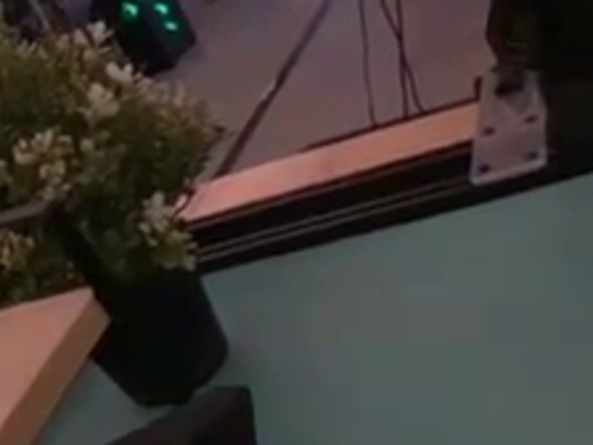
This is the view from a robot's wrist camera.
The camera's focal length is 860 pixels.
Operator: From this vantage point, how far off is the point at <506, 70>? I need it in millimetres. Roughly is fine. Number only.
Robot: 658
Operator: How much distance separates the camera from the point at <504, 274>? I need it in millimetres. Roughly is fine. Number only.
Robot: 462
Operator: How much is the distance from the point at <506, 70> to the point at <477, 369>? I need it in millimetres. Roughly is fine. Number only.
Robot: 324
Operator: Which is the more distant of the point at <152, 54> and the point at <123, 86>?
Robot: point at <152, 54>
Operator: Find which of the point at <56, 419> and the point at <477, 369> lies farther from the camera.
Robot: point at <56, 419>
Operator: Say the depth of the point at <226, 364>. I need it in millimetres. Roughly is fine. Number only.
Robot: 513
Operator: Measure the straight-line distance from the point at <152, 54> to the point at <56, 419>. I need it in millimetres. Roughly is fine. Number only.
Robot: 4209
